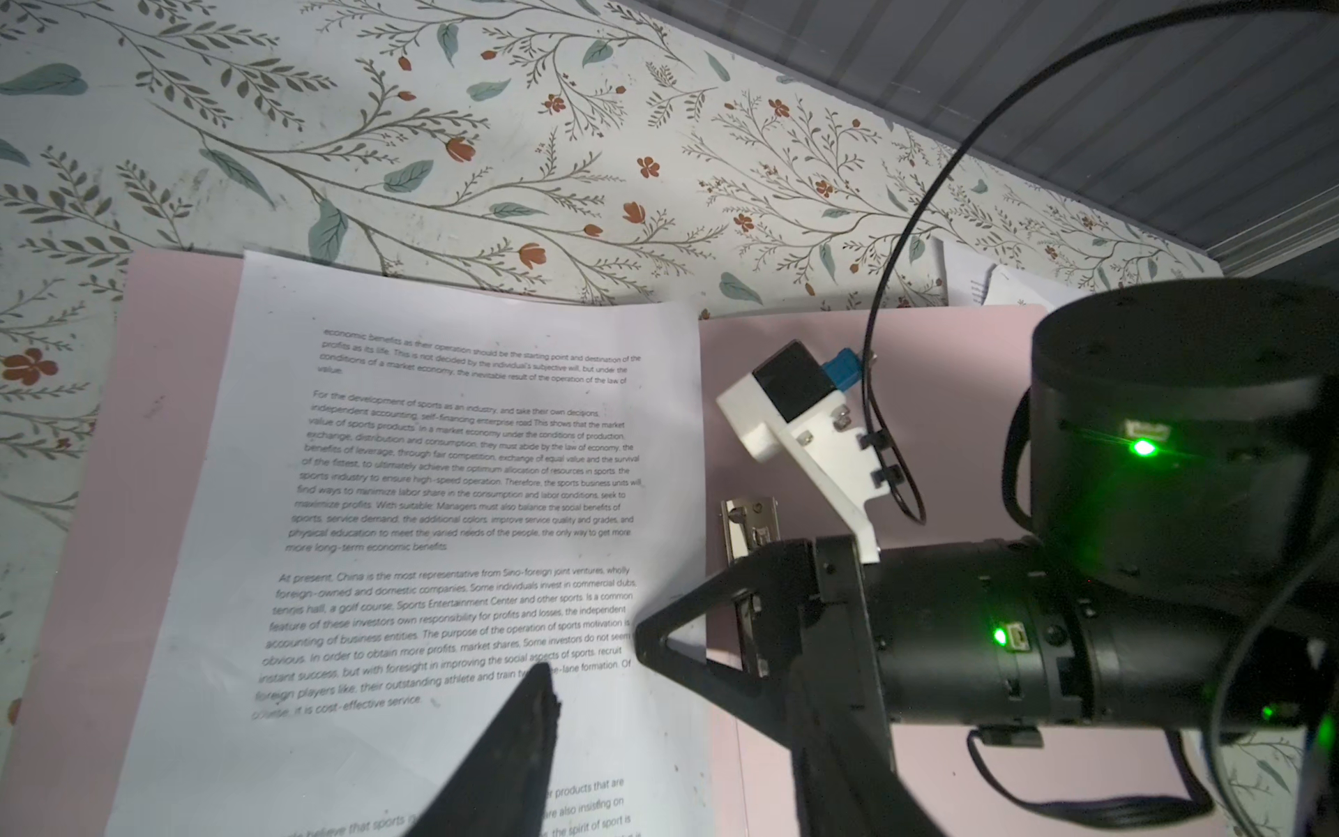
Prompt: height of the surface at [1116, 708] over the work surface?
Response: 13cm

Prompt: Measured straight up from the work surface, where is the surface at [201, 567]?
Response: 0cm

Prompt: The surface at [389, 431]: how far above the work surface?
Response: 0cm

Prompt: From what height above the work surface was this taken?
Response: 23cm

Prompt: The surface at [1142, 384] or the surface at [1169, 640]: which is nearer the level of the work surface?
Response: the surface at [1169, 640]

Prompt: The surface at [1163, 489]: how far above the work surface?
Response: 17cm

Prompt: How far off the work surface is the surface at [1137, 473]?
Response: 17cm

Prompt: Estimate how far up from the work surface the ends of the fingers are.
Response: 13cm

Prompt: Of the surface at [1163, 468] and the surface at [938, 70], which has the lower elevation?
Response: the surface at [938, 70]

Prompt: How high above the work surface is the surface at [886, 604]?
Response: 10cm

